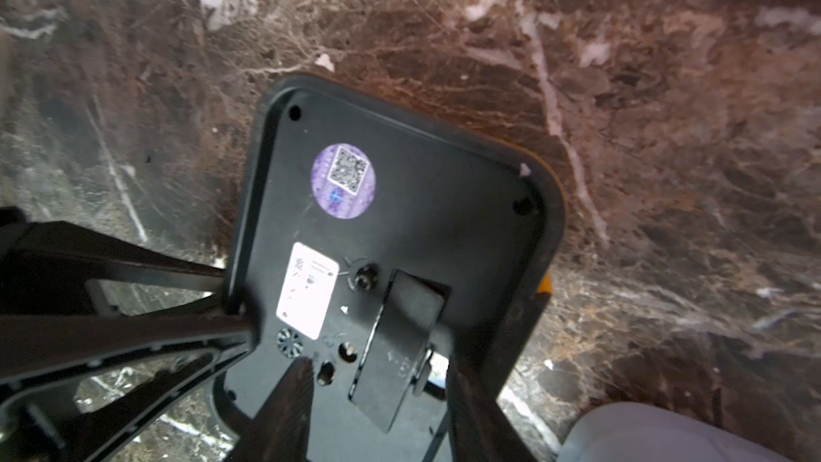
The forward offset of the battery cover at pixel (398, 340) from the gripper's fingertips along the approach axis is 1.1 cm.
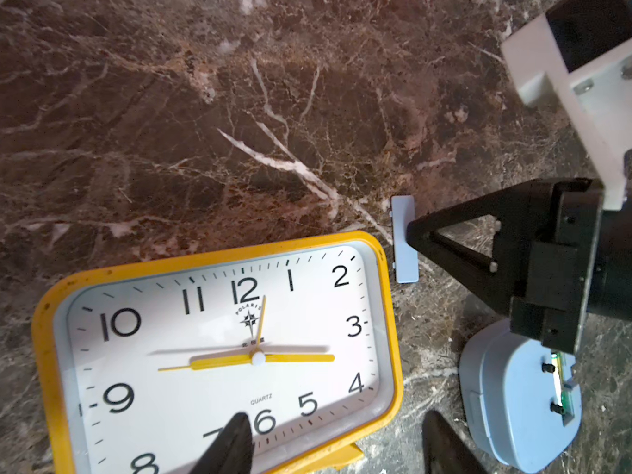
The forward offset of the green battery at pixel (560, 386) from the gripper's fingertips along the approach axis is 10.6 cm.
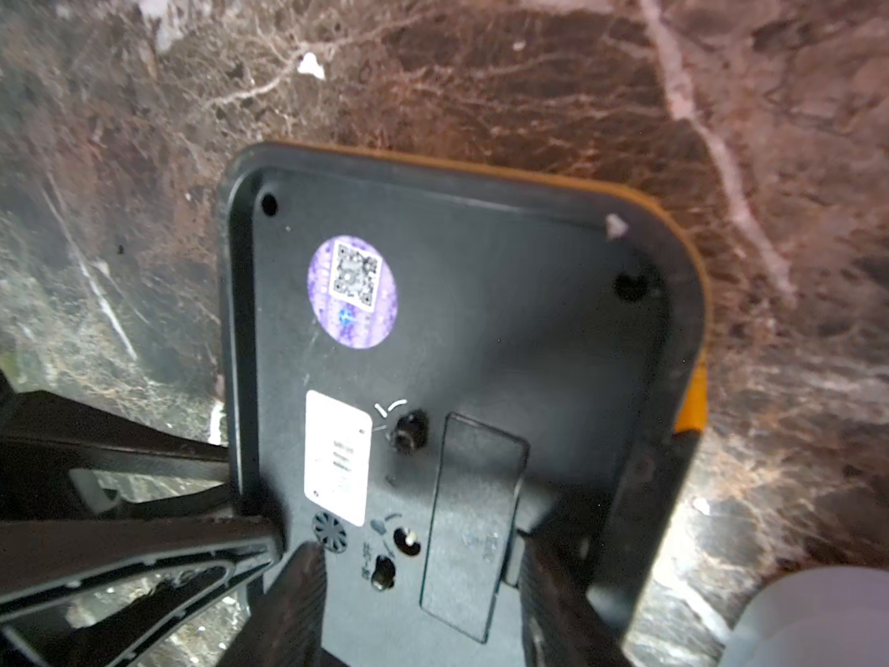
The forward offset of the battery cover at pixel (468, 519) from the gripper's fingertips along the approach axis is 0.6 cm.
